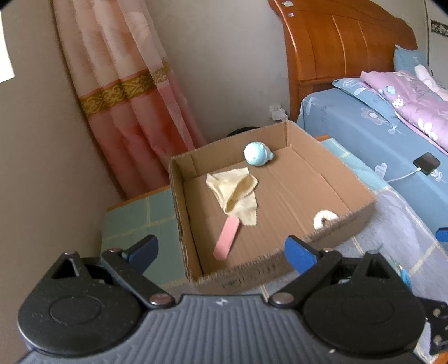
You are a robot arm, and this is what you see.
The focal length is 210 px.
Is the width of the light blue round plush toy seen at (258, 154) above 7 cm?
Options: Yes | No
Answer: No
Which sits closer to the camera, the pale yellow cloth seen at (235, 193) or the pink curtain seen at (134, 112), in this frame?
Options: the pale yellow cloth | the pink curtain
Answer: the pale yellow cloth
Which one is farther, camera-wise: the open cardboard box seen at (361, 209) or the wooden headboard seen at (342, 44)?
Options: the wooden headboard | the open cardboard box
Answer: the wooden headboard
